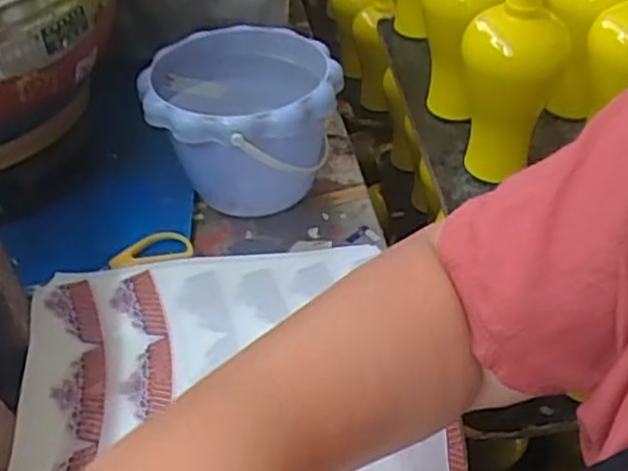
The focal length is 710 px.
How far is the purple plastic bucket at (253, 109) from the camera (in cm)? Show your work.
Opposite edges: (137, 87), (343, 87)
Physical size ≈ 17.5 cm
Size in the image = 343 - 137 = 206 px
Distance = focal length · physical size / size in the image = 710 · 17.5 / 206 = 60.3 cm
